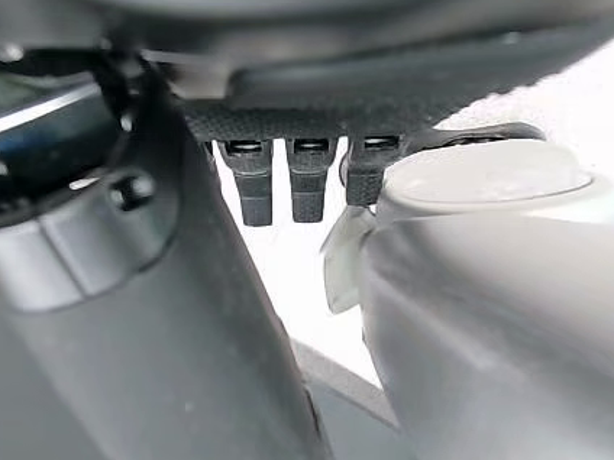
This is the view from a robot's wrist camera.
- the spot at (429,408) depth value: 11 cm
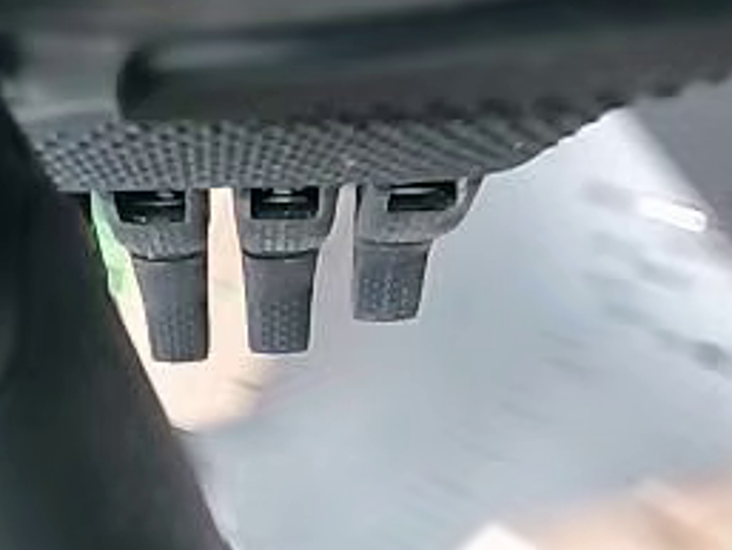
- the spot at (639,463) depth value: 43 cm
